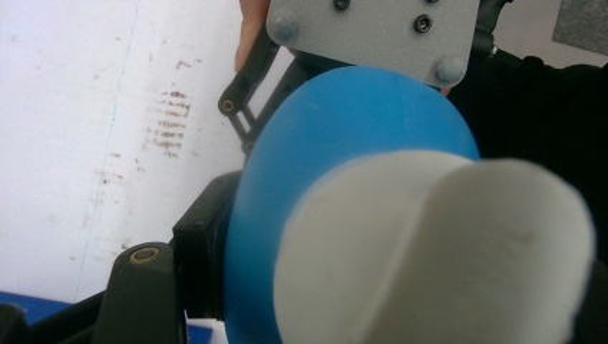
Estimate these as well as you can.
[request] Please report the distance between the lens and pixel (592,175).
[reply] 34.1cm
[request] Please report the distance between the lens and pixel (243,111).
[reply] 15.2cm
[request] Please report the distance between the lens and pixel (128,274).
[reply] 7.0cm
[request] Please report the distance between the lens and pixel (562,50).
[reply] 102.5cm
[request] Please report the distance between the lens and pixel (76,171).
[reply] 33.9cm
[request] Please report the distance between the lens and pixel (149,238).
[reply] 35.0cm
